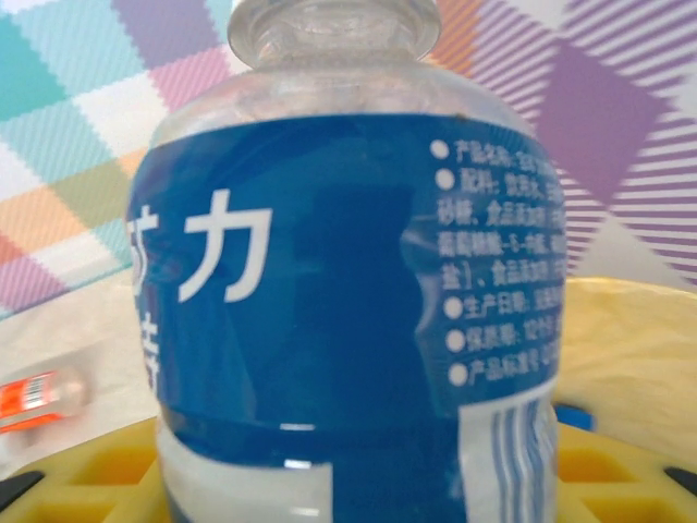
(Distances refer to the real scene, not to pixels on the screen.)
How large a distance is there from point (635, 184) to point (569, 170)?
0.056 meters

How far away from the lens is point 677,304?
21.1 cm

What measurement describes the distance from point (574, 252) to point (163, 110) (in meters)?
0.477

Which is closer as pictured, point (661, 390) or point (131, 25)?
point (661, 390)

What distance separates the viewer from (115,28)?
0.436 metres

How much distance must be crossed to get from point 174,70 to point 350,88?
1.676ft

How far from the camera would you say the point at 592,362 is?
0.273m

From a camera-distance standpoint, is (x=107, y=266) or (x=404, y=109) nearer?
(x=404, y=109)

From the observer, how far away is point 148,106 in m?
0.508

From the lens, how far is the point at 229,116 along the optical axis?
0.199 ft

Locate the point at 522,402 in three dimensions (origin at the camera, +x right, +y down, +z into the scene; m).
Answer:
(0.025, 0.020, 0.060)

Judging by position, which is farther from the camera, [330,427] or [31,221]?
[31,221]

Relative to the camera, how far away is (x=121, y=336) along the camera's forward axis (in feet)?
1.915

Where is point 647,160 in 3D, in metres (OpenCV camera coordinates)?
(0.184, -0.062, 0.256)

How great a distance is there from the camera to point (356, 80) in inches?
2.41

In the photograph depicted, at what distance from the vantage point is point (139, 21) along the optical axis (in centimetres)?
43.9

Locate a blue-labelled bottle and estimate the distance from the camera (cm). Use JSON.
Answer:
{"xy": [349, 316], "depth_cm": 5.2}

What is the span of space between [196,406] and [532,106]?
35.0cm
